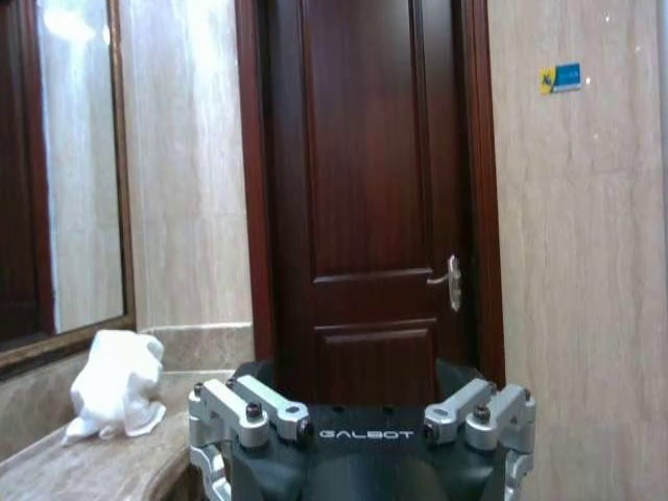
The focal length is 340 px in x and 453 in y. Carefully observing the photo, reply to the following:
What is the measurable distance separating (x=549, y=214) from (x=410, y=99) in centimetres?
54.6

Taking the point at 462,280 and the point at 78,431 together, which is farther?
the point at 462,280

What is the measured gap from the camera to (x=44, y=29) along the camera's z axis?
1217mm

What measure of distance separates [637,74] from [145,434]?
1.628m

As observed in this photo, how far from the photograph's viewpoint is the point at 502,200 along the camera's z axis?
112.0 centimetres

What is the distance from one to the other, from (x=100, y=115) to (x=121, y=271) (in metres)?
0.477

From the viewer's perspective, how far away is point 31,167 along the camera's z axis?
1236 millimetres

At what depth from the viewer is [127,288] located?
1.074 m

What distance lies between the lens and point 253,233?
1.150 meters

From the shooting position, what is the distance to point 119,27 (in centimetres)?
115.3

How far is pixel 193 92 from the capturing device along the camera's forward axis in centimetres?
119.5

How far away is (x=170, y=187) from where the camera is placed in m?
1.200

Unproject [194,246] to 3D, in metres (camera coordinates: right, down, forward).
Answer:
(-0.497, -0.018, 1.191)

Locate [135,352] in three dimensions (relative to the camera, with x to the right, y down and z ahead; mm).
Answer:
(-506, 186, 854)

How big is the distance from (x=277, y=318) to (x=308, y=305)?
0.123 metres

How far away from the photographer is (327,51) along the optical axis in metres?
1.236

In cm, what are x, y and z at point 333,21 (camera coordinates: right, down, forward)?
(-1.3, -62.9, 123.2)

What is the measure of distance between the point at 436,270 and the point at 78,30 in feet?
4.671

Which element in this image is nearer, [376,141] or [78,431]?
[78,431]

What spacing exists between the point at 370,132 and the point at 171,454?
947mm
